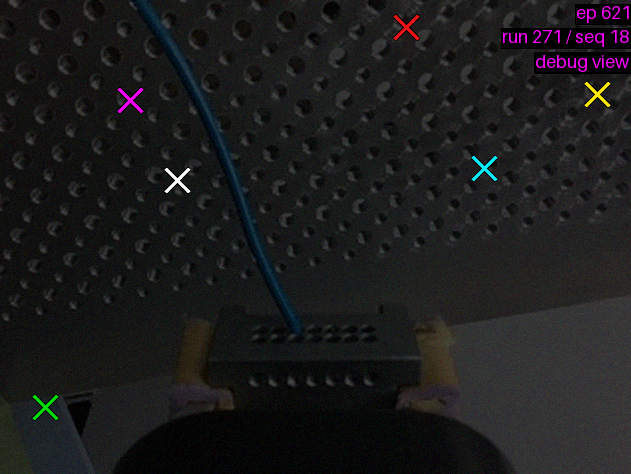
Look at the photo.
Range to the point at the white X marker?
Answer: 0.301 m
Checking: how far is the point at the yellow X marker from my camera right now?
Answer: 0.295 m
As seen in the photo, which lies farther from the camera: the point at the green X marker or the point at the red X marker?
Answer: the point at the green X marker
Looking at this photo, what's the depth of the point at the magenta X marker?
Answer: 0.281 m
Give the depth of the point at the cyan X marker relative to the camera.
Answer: 0.311 m
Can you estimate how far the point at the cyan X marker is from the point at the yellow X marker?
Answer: 0.062 m
